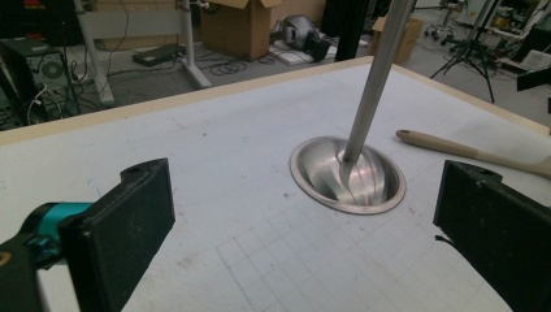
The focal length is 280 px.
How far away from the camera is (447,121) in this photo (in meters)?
0.51

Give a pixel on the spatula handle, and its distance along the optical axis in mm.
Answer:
[455,148], 416 mm

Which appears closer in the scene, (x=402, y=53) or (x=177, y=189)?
(x=177, y=189)

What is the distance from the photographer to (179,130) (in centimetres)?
40.7

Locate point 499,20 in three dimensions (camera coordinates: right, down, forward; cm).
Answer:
(278.3, -168.7, 348.3)

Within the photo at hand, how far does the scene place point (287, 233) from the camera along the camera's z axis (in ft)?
0.94

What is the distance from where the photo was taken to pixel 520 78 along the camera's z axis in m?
0.40

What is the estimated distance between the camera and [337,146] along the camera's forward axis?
1.324ft

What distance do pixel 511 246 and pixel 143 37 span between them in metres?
2.67

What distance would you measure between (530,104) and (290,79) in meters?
2.56

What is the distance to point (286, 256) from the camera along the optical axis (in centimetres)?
26.4

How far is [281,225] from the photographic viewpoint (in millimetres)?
292

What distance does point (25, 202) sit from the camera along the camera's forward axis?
28.5 cm

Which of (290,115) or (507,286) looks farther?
(290,115)

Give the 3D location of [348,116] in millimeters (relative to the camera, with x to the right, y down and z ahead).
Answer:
(125, -68, 484)

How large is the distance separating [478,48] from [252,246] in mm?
3296

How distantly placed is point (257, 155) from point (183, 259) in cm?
16.8

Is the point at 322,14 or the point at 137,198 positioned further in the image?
the point at 322,14
